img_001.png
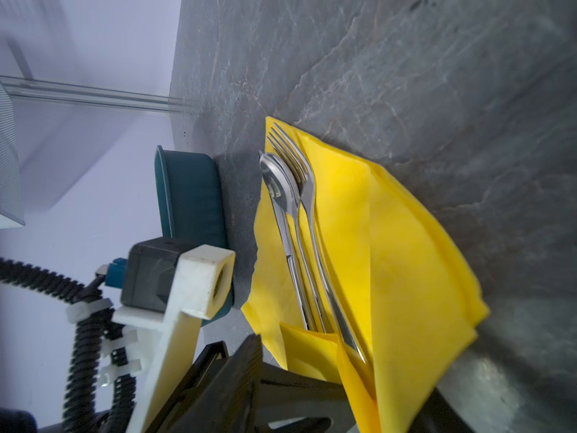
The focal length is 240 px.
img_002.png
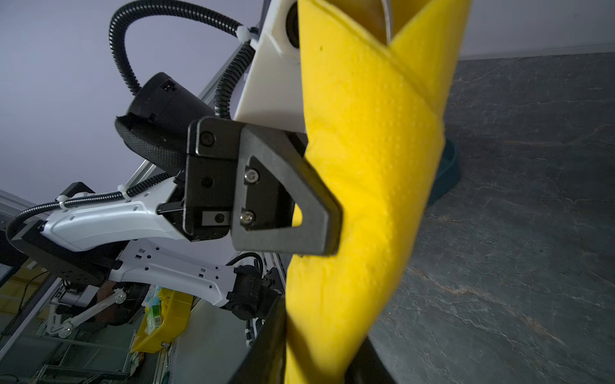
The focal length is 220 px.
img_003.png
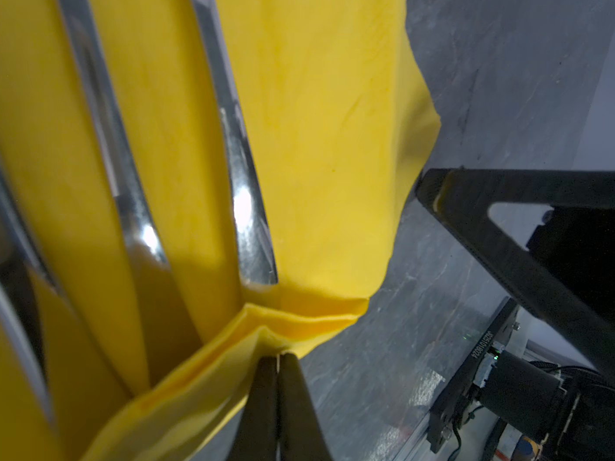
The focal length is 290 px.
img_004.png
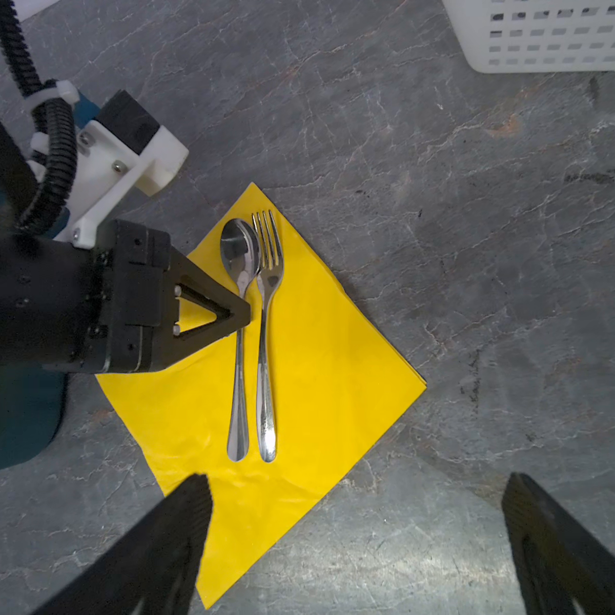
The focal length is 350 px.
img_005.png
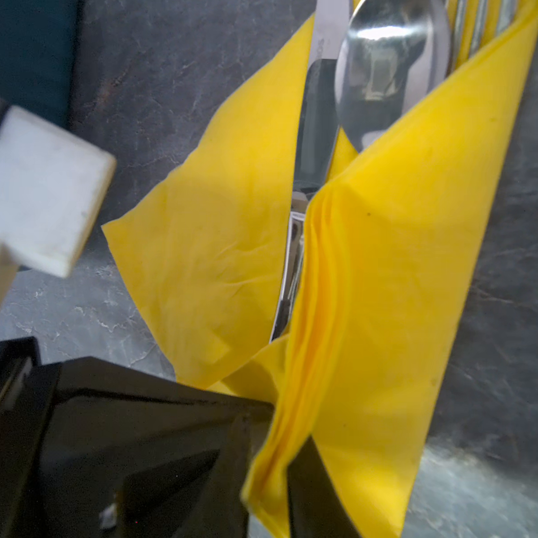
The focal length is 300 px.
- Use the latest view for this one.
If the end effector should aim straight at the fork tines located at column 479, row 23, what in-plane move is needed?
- You'd go 63 mm right and 105 mm up.
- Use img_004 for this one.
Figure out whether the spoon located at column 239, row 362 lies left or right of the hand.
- For the spoon located at column 239, row 362, it's left.
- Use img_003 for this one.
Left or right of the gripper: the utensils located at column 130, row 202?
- I'm going with left.
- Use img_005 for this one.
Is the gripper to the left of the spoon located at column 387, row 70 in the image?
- yep
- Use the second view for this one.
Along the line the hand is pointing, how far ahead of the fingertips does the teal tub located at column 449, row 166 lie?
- Roughly 268 mm.
